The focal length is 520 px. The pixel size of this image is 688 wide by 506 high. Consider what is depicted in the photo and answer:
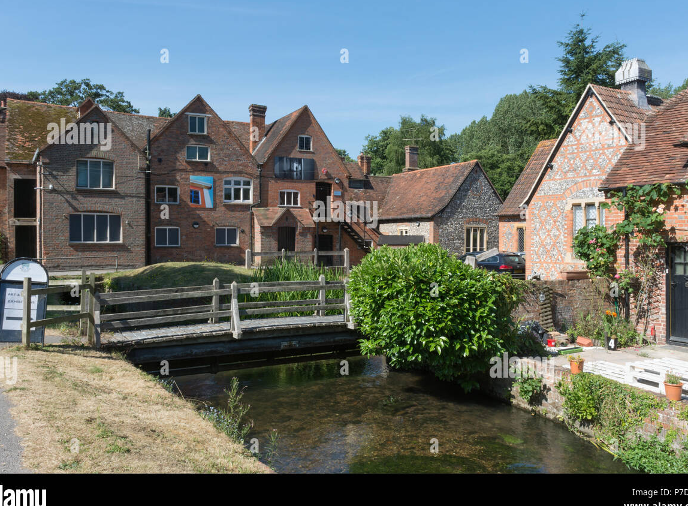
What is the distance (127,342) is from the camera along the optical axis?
470 inches

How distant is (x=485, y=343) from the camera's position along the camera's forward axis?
11.2 m

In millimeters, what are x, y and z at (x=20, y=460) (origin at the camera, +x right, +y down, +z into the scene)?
(-3639, 2329, 5969)

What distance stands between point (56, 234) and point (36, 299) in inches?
812

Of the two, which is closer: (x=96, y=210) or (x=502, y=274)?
(x=502, y=274)

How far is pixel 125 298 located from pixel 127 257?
20.3 meters

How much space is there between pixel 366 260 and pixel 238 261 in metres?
22.6

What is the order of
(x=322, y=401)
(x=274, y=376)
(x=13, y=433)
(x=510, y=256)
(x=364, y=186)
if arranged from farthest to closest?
(x=364, y=186), (x=510, y=256), (x=274, y=376), (x=322, y=401), (x=13, y=433)

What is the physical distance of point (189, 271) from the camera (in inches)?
976

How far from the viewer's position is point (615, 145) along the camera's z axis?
18.9 m

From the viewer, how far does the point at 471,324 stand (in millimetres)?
11221

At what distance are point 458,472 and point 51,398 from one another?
258 inches

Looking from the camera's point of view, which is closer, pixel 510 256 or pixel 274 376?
pixel 274 376

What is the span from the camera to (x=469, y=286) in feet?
37.4

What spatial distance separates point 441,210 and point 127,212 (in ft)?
67.3

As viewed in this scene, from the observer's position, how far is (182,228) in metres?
33.1

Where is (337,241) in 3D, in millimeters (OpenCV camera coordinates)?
(-506, -867, 38554)

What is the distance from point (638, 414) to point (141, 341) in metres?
10.2

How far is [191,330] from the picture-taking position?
13231 millimetres

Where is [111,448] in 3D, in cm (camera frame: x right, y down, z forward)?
(-289, 242, 657)

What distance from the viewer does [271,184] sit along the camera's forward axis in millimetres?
35877
